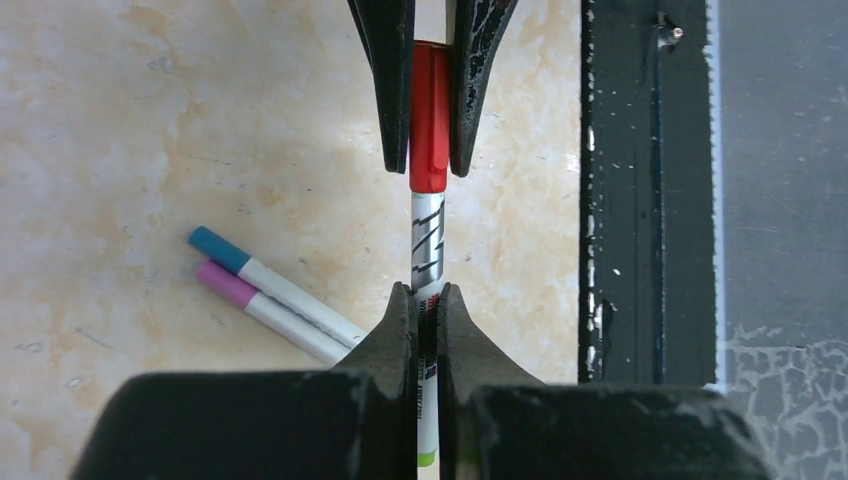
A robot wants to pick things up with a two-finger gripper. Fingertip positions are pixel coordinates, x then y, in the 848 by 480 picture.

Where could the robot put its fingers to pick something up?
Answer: [[241, 334], [297, 262]]

